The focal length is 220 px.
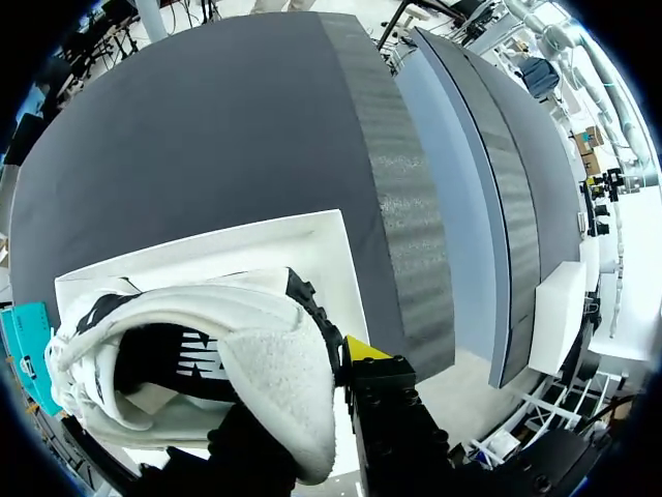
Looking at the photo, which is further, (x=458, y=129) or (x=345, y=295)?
(x=458, y=129)

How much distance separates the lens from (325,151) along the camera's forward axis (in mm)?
321

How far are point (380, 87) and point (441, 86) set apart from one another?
320mm

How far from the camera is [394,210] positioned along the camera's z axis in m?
0.344

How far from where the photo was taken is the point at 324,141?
0.321 m

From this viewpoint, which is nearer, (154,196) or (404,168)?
(154,196)

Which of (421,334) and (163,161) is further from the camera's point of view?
(421,334)

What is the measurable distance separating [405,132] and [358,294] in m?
0.351

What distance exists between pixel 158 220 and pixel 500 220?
28.77 inches

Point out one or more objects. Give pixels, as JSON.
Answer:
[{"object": "heel collar", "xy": [284, 384]}]

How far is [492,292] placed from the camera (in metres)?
0.487

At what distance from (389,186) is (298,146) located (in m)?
0.162

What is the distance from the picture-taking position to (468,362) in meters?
1.335

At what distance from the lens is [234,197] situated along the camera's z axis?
11.42 inches

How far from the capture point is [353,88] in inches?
13.33

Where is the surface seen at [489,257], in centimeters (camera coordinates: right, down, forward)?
(44.0, 1.0, 48.2)

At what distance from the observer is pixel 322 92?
32.4 cm

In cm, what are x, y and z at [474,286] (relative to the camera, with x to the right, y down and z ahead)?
(42.2, 9.5, 53.1)
